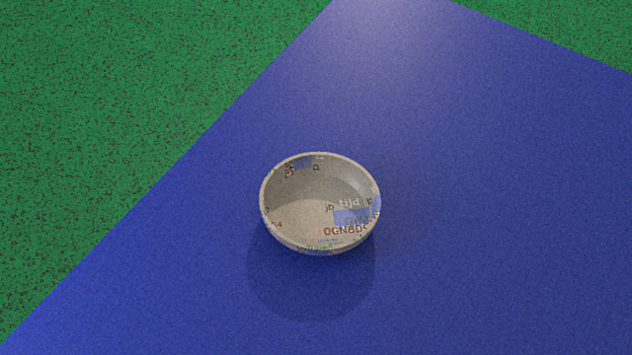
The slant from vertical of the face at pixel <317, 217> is 90 deg.
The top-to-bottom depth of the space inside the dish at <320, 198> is 24 millimetres.
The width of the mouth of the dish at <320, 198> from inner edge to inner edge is 121 millimetres.
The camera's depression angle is 52 deg.
